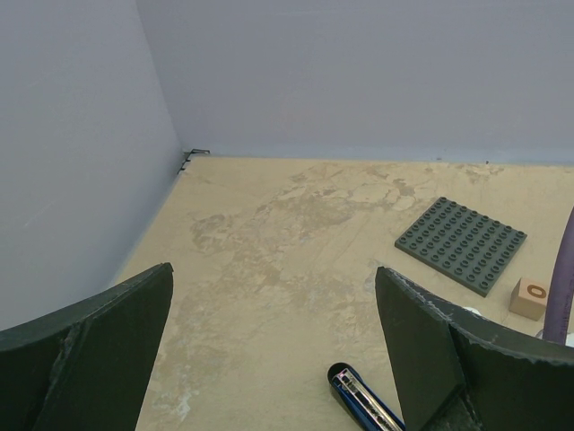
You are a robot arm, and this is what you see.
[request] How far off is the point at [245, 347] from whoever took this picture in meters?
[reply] 0.391m
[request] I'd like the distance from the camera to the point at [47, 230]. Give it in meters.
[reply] 0.417m
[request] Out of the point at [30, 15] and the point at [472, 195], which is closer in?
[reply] the point at [30, 15]
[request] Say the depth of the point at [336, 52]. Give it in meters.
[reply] 0.561m
